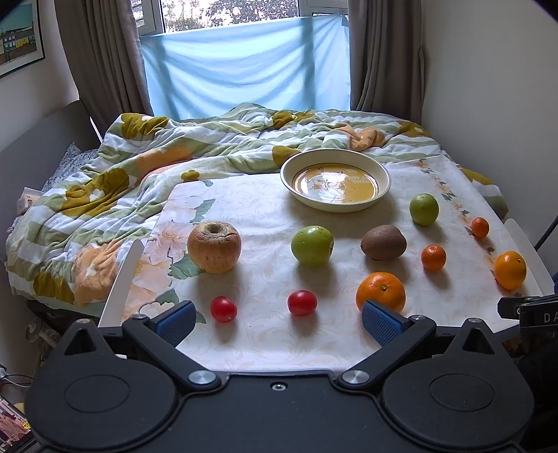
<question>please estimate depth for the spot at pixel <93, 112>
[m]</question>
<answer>Close to 1.195m.</answer>
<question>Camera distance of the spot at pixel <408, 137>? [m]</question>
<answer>Close to 1.038m.</answer>
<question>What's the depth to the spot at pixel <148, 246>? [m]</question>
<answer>It's about 0.383m away.</answer>
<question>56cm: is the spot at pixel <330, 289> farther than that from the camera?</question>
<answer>No</answer>
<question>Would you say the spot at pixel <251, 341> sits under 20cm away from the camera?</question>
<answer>No</answer>
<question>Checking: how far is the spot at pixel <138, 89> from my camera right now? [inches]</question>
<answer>The depth is 46.7in.</answer>
